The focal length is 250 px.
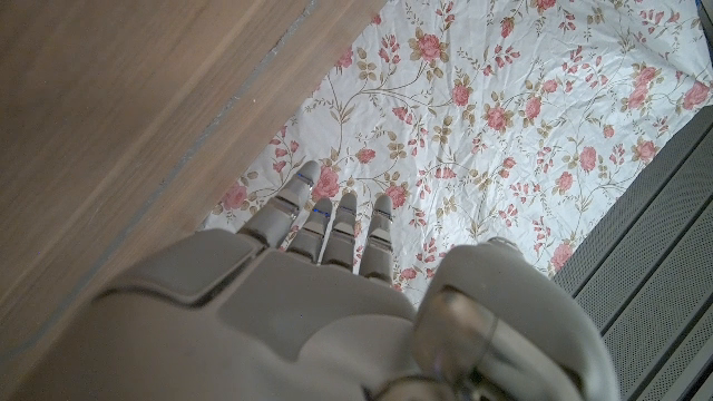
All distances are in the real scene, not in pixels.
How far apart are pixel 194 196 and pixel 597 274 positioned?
191.7cm

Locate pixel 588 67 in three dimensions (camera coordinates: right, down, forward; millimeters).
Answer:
(597, -343, 650)

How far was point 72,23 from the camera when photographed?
0.374 ft

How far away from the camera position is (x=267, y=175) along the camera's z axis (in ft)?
1.811

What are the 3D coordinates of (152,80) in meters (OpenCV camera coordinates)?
(-0.144, -0.082, 0.171)

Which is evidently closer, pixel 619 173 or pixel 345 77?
pixel 345 77

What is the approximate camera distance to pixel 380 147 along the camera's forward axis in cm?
59.4

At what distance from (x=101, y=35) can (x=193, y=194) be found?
0.284 m

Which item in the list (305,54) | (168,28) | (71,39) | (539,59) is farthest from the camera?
(539,59)

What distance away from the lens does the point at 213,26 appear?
0.182 m

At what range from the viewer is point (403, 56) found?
0.572 metres

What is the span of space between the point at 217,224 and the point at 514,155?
75.0 centimetres

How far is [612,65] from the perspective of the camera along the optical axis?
0.658 m

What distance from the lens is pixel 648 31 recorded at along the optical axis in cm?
68.7

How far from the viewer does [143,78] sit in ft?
0.538

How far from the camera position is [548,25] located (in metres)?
0.615

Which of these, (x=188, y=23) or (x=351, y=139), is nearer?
(x=188, y=23)

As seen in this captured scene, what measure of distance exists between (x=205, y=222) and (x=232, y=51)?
421 millimetres

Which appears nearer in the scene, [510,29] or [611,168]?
[510,29]

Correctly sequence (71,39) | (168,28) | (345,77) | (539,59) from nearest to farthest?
(71,39) → (168,28) → (345,77) → (539,59)

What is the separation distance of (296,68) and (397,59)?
293 millimetres

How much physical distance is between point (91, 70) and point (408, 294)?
65.6cm

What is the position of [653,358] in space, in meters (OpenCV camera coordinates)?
(1.392, 0.656, 1.182)
